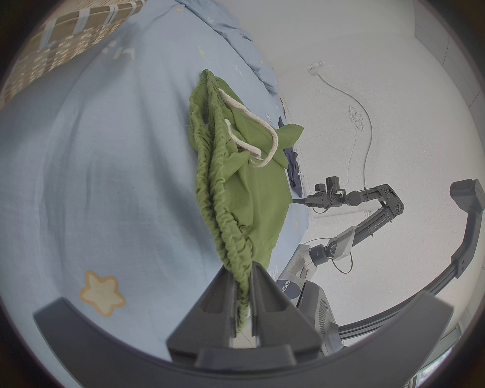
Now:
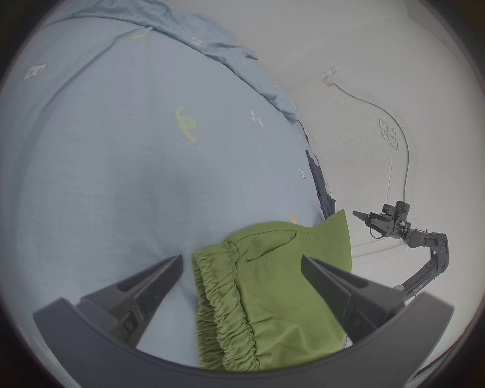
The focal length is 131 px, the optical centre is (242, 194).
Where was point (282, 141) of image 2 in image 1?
[255, 92]
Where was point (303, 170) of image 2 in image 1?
[269, 118]
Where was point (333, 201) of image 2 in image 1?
[295, 153]
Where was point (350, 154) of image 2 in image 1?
[319, 130]
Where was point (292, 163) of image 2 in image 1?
[260, 106]
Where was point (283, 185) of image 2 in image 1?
[247, 103]
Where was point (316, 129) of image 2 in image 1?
[293, 107]
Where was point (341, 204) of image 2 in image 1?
[306, 170]
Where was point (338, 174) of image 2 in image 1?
[307, 145]
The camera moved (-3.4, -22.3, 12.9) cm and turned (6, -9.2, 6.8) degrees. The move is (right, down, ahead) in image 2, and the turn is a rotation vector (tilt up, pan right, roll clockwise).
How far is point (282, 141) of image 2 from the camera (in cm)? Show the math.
Same point in image 1: (255, 92)
Lens distortion: too large to triangulate
Depth by eye ≈ 35.4 cm
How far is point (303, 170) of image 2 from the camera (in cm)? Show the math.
Same point in image 1: (269, 118)
Lens distortion: too large to triangulate
Depth by eye ≈ 41.7 cm
